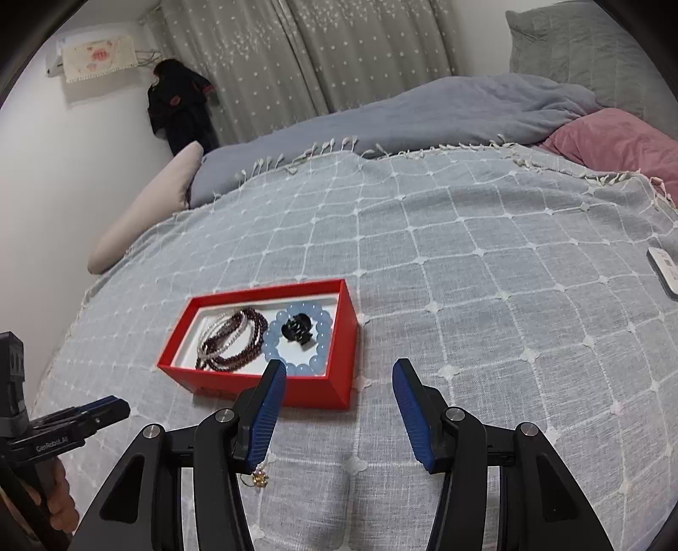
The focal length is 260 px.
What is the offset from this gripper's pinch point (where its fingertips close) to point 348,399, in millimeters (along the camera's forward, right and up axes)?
(67, 6, -43)

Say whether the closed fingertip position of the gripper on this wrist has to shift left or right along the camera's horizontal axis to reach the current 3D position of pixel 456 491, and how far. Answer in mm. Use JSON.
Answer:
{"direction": "right", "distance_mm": 27}

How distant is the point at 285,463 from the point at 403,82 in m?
2.355

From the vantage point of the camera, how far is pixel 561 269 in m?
0.211

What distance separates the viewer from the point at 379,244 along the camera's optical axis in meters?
0.325

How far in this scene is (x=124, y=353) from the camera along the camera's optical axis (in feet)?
1.082

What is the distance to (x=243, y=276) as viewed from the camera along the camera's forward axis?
1.178 feet

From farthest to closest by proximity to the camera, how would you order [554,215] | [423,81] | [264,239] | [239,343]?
[423,81]
[264,239]
[554,215]
[239,343]

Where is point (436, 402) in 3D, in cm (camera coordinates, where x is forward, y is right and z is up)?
(8.3, 3.4, -3.6)

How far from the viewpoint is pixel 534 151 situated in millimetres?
424

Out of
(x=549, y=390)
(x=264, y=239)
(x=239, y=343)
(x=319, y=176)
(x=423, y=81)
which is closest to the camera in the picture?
(x=549, y=390)

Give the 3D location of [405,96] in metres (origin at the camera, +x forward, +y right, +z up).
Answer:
(0.863, 0.282, 0.877)

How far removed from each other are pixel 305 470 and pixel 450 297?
0.198 meters

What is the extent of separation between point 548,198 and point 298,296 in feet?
1.231

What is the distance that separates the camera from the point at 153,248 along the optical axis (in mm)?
609

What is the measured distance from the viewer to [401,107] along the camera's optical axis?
2.693 feet

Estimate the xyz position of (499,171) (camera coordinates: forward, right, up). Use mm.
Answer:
(366, 286, 230)

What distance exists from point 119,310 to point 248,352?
501mm

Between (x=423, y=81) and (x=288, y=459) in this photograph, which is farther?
(x=423, y=81)

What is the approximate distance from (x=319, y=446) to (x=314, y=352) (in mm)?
74

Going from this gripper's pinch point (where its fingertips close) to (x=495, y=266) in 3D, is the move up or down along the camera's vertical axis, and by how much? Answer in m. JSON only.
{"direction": "up", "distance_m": 0.071}

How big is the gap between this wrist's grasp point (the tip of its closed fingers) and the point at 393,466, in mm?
88

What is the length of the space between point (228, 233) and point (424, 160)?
1.444 ft

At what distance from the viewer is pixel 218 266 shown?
409 mm

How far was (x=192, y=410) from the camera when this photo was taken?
22.7 cm

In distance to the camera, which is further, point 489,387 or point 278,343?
point 278,343

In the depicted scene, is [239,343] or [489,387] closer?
[489,387]
